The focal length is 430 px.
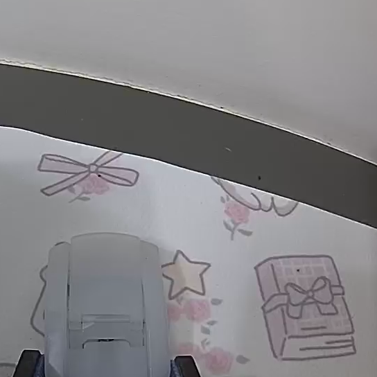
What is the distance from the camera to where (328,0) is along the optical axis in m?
0.161

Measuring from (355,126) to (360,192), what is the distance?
3.3 centimetres

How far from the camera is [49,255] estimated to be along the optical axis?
13.7 cm

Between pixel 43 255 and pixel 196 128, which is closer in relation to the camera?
pixel 43 255

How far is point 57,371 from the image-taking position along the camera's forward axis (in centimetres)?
10.9

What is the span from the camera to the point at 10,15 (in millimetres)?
192

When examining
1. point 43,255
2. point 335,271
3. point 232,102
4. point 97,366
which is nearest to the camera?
point 97,366

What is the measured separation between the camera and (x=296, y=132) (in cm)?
21.4

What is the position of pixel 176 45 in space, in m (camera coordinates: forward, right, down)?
(0.194, -0.004, -0.067)

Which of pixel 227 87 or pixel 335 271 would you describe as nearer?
pixel 335 271

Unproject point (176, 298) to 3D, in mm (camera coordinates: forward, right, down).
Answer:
(142, -4, 37)

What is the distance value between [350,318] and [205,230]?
6.6cm

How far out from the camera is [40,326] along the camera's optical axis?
125mm

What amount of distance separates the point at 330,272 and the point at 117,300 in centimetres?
8.7

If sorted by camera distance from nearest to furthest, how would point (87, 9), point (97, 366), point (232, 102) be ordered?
point (97, 366)
point (87, 9)
point (232, 102)

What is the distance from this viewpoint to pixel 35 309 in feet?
0.421

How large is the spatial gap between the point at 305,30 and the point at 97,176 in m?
0.110

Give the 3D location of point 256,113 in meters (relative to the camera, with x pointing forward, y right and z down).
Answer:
(0.212, 0.035, -0.038)

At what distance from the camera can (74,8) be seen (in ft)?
0.610

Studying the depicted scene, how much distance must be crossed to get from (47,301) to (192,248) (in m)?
0.057

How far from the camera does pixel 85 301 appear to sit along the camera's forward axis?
0.122 metres

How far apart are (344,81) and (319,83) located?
1.2 centimetres

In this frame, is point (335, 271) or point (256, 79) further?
point (256, 79)
